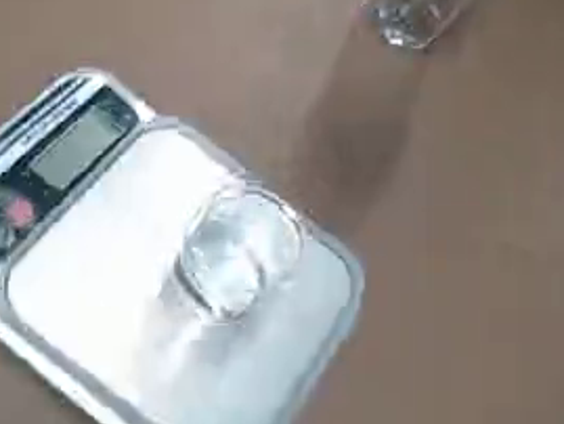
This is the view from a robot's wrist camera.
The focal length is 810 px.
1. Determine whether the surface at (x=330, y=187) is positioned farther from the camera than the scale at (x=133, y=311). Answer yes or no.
yes
